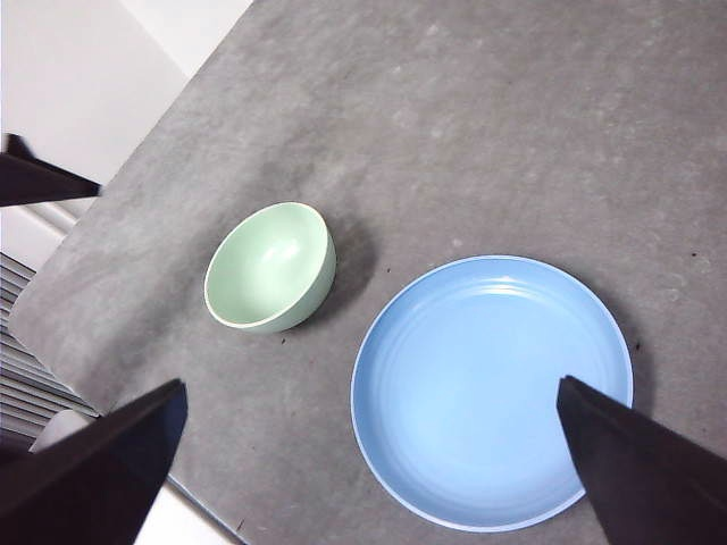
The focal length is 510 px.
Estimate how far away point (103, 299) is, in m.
0.646
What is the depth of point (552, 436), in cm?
34.4
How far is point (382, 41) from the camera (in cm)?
67.2
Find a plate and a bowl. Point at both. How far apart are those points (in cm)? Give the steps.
Plate: at (493, 393), depth ≈ 37.4 cm
Bowl: at (270, 267), depth ≈ 54.6 cm
Gap in the image plane ≈ 21.8 cm
Depth gap = 54.6 - 37.4 = 17.2 cm
Straight-line distance = √(gap in the image plane² + depth gap²) = √(21.8² + 17.2²) = 27.8 cm
